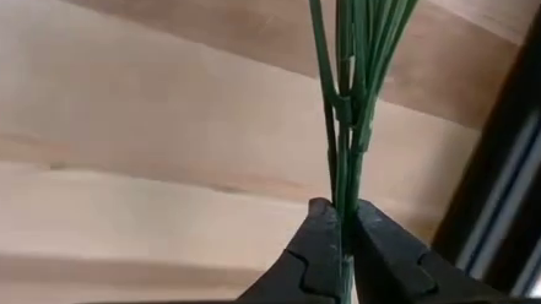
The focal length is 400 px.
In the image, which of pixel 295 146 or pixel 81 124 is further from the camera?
pixel 295 146

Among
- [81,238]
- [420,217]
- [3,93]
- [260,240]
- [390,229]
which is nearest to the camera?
[390,229]

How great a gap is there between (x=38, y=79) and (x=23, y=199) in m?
0.04

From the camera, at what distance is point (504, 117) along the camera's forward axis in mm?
185

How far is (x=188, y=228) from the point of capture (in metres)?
0.16

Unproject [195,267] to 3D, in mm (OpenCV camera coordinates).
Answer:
(-31, 49, 171)

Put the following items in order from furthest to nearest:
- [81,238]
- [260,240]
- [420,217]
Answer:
1. [420,217]
2. [260,240]
3. [81,238]

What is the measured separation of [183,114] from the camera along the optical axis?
0.14 m

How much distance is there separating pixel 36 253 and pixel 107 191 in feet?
0.11

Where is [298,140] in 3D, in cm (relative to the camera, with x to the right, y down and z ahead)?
(1.2, -0.5, 16.2)

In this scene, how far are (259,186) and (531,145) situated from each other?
13.5 cm

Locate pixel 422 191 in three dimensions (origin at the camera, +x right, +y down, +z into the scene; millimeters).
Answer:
(76, 20, 192)

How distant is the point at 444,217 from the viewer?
0.20m

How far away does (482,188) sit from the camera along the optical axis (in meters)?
0.19

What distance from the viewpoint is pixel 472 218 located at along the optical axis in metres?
0.20

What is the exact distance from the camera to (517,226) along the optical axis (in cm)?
20.1

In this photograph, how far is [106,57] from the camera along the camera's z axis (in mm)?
131

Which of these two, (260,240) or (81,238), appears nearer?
(81,238)

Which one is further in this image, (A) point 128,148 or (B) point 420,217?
(B) point 420,217

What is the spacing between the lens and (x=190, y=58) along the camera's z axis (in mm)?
138

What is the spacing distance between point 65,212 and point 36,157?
22mm

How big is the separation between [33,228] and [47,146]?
3.1 cm

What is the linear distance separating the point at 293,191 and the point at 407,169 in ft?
0.19
